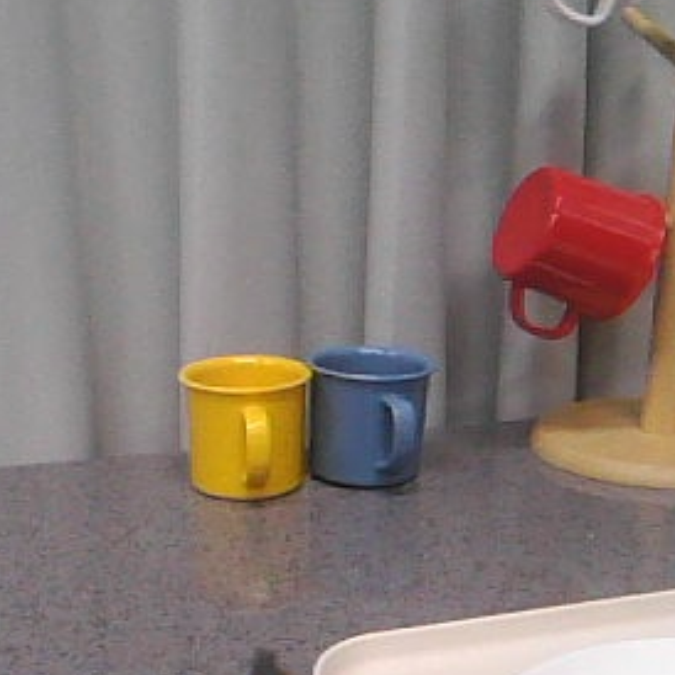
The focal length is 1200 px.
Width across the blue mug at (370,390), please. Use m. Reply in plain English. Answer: Edge to edge, the blue mug at (370,390) spans 0.067 m.
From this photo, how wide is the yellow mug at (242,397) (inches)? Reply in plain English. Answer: The width of the yellow mug at (242,397) is 2.6 in.
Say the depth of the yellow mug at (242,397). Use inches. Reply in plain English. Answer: The yellow mug at (242,397) appears at a camera distance of 26.2 in.
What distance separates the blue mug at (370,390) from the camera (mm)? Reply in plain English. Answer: The blue mug at (370,390) sits 685 mm from the camera.
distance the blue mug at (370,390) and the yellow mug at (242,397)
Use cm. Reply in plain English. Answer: From the blue mug at (370,390) to the yellow mug at (242,397) it is 7.5 cm.
